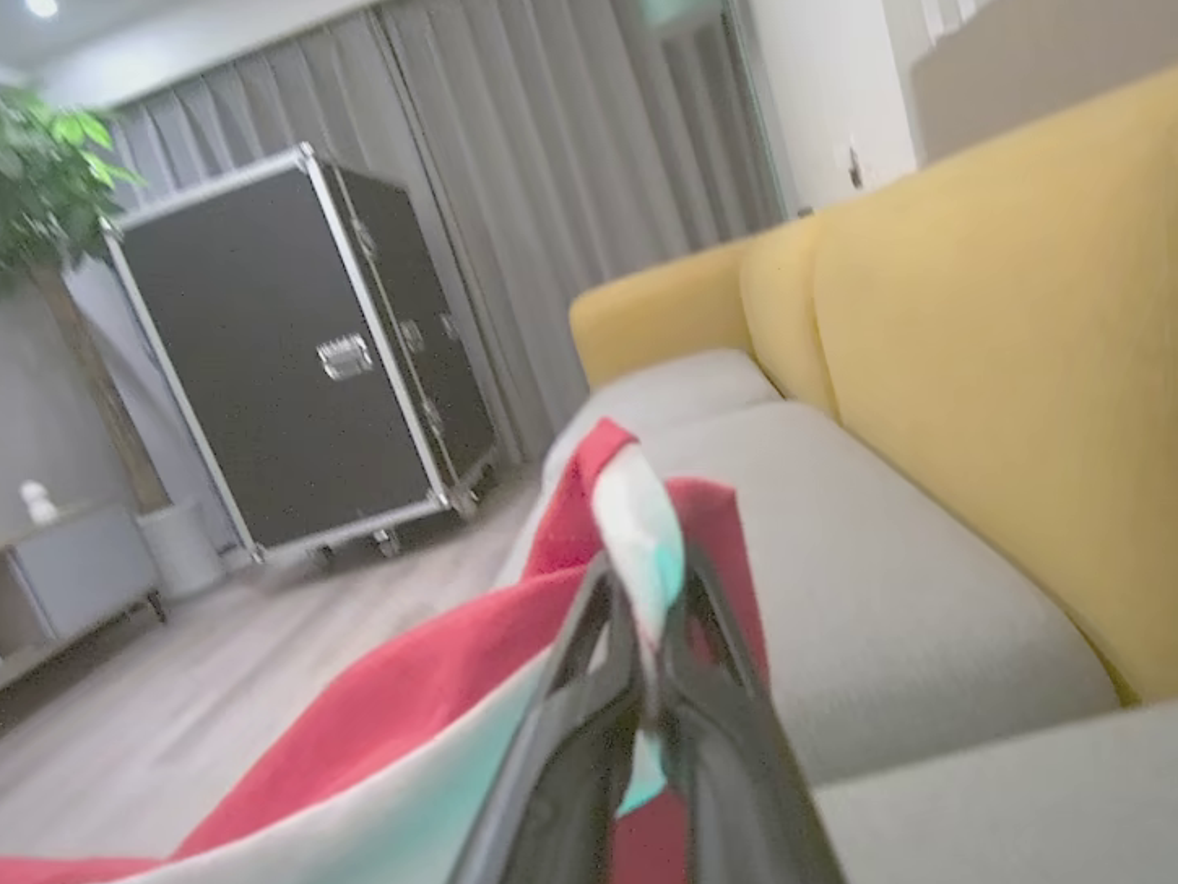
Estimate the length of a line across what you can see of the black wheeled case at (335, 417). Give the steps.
Physical size: about 125.2 cm
Opposite edges: (237, 171), (389, 550)
Size in pixels = sqrt((389 - 237)^2 + (550 - 171)^2) = 408 px
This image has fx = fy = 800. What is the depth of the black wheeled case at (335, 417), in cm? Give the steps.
Distance = focal length * physical size / size in pixels = 800 * 125.2 / 408 = 245.5 cm
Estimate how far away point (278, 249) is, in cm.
242.3
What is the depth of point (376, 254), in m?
2.62
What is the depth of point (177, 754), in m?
1.69
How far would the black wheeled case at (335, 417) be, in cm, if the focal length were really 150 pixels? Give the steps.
Distance = focal length * physical size / size in pixels = 150 * 125.2 / 408 = 46.0 cm
